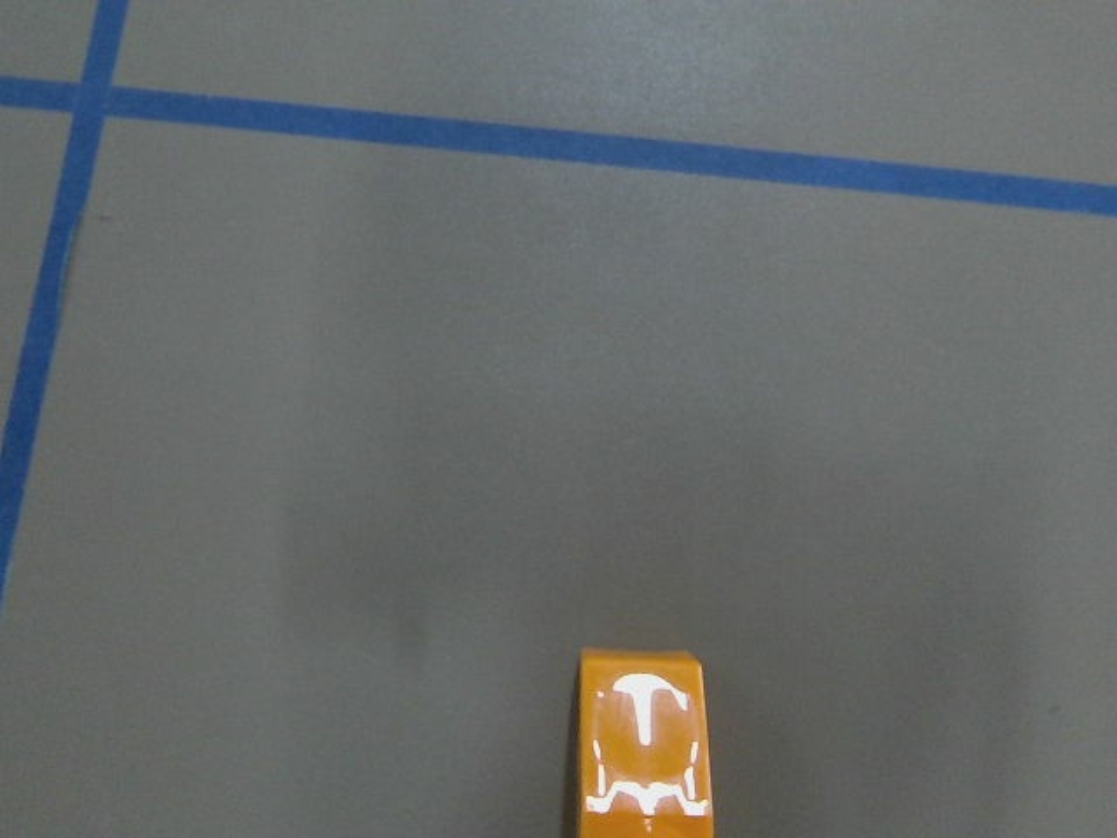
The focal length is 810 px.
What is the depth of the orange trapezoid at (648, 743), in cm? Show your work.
True size ≈ 3.2 cm
Endpoints: (576, 743), (707, 743)
Size in the image = 707 - 576 = 131 px
Distance from the camera = focal length × true size / size in the image = 810 × 3.2 / 131 = 19.8 cm
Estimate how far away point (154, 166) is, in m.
0.250
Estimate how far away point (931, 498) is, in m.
0.234
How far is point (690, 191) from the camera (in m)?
0.248
